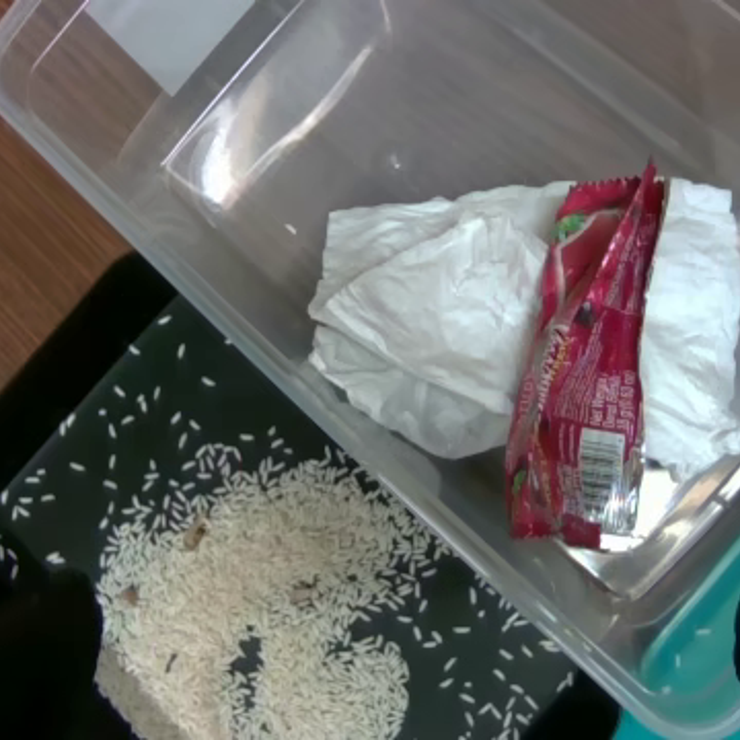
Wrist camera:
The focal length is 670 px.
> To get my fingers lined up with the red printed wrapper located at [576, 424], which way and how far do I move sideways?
Right: 6 centimetres.
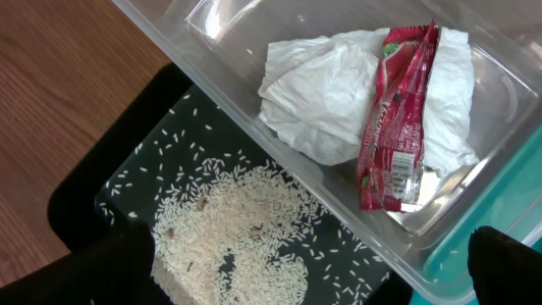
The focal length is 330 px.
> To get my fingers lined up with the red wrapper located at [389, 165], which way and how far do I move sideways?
Right: 6 centimetres.
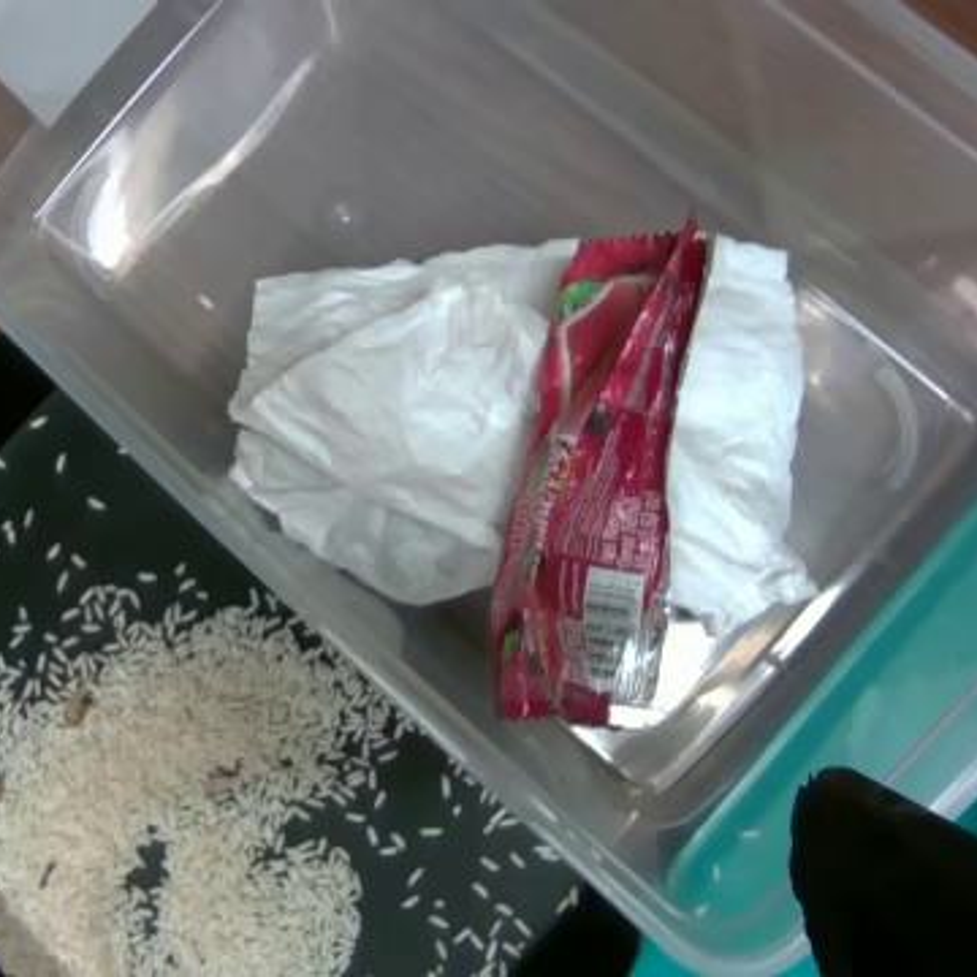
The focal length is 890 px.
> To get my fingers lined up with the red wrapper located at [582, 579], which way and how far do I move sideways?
Right: 6 centimetres.
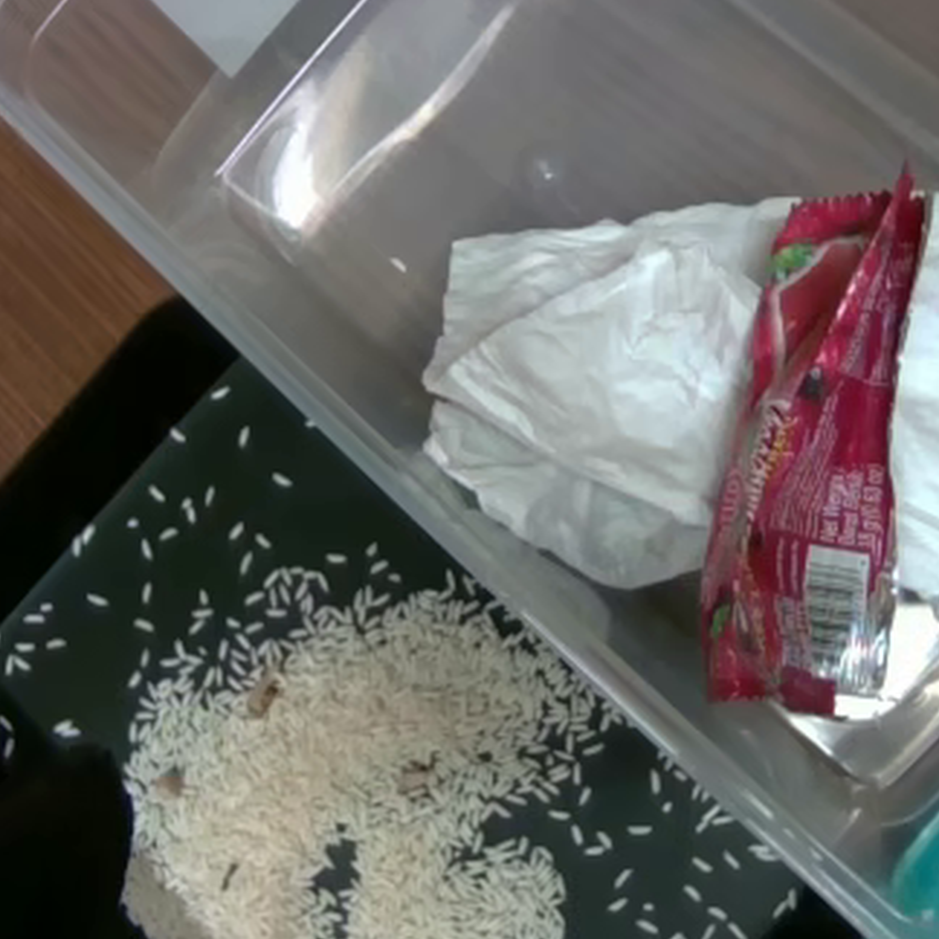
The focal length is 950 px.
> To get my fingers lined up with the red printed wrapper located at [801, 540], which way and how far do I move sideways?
Right: 6 centimetres.
